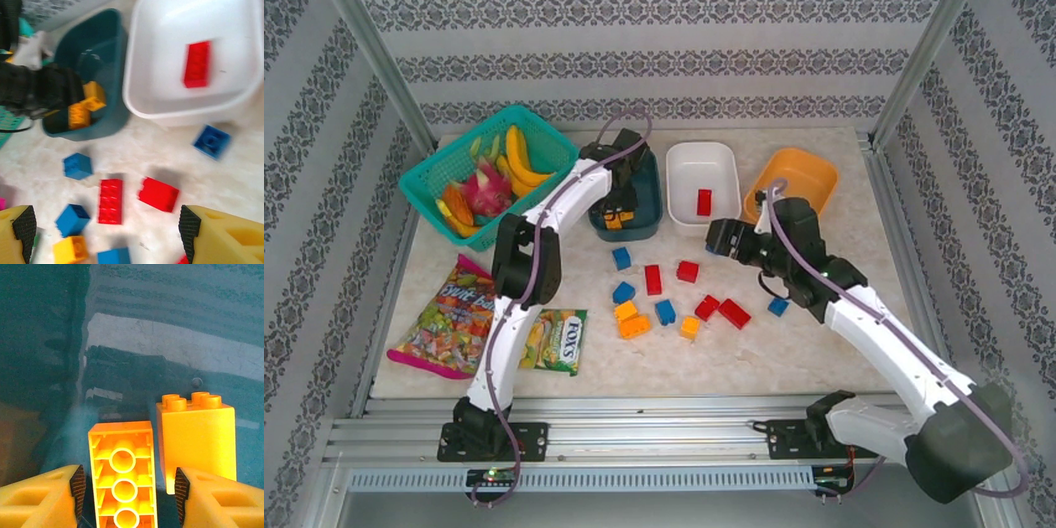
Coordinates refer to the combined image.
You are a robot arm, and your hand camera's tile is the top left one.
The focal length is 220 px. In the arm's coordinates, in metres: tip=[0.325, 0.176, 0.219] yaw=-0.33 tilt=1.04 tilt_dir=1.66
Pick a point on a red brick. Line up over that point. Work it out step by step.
Red brick: pixel (110, 200)
Spot straight below the gripper: (210, 229)
Offset right in the picture ≈ -0.123 m
Offset up in the picture ≈ 0.042 m
Picture right, in the arm's axes = (cos(yaw), sin(yaw)) = (cos(-0.33), sin(-0.33)) = (0.946, -0.324)
Picture up, in the arm's axes = (-sin(yaw), cos(yaw)) = (0.324, 0.946)
Move = offset right * picture right + offset up * picture up = -0.123 * (0.946, -0.324) + 0.042 * (0.324, 0.946) = (-0.103, 0.080) m
Target = tip + move = (0.325, 0.176) + (-0.103, 0.080) = (0.222, 0.256) m
Length of the move = sqrt((-0.103)^2 + 0.080^2) = 0.130 m
Lined up already (within 0.02 m)? 0.130 >= 0.02, so no
